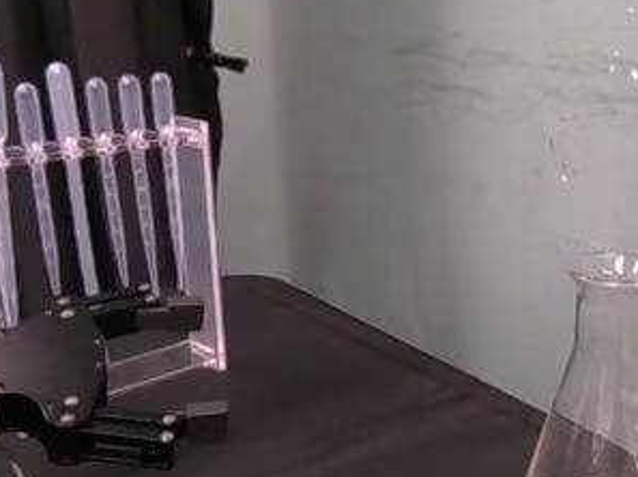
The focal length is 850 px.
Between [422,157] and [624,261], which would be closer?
[624,261]

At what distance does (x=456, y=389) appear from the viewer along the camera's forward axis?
1.964 feet

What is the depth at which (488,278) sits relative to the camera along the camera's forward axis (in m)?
0.99

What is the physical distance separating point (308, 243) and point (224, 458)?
832 mm

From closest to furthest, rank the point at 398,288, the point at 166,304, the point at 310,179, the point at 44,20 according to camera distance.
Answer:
the point at 166,304, the point at 44,20, the point at 398,288, the point at 310,179

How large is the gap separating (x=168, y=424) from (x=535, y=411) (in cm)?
28.5

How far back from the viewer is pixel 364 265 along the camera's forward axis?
1.22 m

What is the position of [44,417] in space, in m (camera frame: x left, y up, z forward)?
(0.116, -0.076, 0.367)

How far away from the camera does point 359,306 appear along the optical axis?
1.26m

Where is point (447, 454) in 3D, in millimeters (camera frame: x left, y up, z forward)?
(-80, -134, 517)

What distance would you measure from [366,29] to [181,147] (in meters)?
0.56

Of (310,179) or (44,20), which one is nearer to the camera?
(44,20)

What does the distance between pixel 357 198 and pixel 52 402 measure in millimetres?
860

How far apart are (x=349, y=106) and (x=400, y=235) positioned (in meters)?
0.20

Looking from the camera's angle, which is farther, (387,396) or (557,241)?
(557,241)

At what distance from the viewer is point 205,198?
2.042 feet

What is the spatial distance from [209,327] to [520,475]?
0.27 m

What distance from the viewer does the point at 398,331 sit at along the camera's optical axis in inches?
46.45

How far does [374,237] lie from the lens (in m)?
1.19

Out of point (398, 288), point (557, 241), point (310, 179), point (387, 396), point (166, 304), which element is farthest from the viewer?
point (310, 179)

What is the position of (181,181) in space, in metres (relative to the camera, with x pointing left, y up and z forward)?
(0.098, 0.041, 0.627)

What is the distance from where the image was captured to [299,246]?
4.530 ft

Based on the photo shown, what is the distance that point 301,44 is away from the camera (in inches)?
49.20
